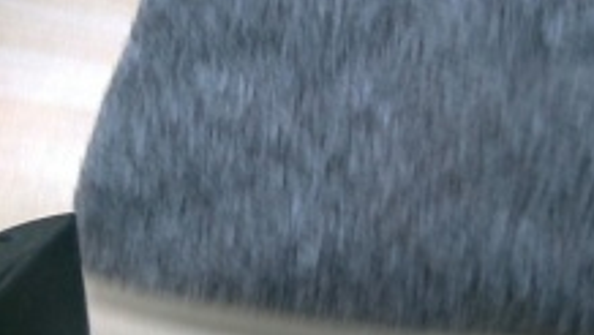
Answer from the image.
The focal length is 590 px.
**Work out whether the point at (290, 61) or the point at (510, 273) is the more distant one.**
the point at (290, 61)

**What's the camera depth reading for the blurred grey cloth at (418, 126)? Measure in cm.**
13.5 cm

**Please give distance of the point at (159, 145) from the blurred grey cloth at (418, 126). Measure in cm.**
6.1 cm

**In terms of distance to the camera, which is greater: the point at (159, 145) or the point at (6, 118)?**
the point at (6, 118)

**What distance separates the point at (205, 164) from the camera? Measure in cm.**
14.2 cm

